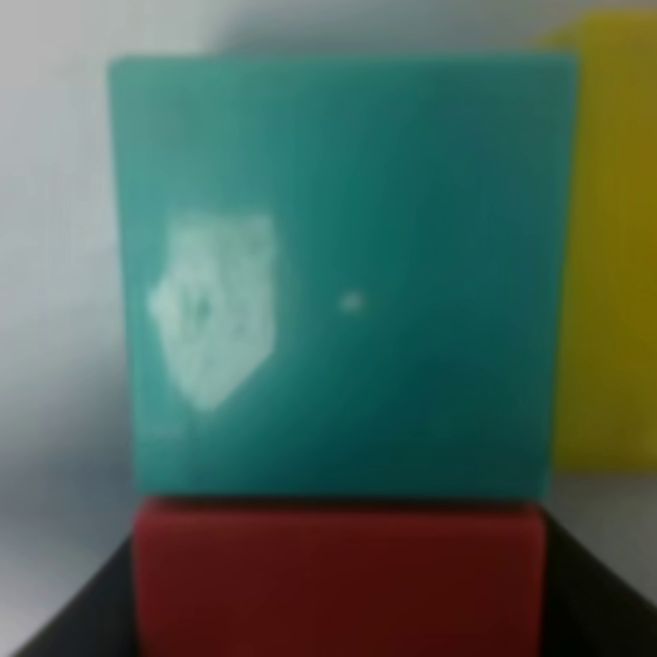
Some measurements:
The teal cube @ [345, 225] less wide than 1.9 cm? Nope
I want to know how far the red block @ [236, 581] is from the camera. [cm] 9 cm
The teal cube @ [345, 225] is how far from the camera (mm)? 85 mm
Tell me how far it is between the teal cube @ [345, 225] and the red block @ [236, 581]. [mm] 41 mm
